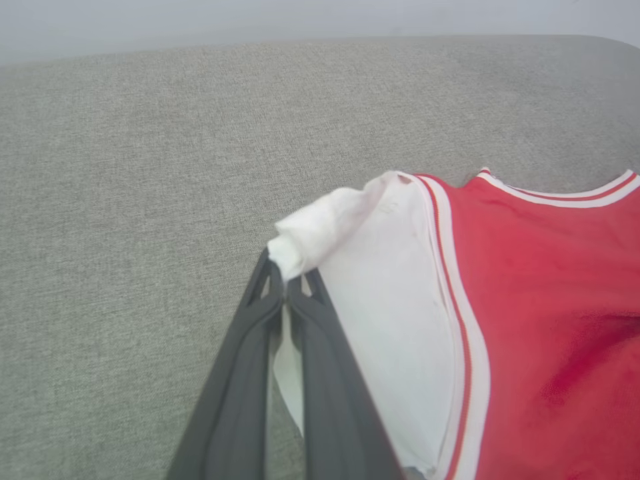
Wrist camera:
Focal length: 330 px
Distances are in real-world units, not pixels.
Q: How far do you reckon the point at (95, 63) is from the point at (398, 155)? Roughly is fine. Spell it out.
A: twenty-six centimetres
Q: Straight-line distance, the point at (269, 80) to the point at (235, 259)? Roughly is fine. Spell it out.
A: seventeen centimetres
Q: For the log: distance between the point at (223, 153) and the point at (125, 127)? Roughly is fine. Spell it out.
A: seven centimetres
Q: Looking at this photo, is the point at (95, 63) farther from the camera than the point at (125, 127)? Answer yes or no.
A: yes
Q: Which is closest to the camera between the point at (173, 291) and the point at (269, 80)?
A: the point at (173, 291)
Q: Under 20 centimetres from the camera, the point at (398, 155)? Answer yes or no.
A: no
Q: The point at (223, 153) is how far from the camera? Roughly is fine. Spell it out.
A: twenty-one centimetres
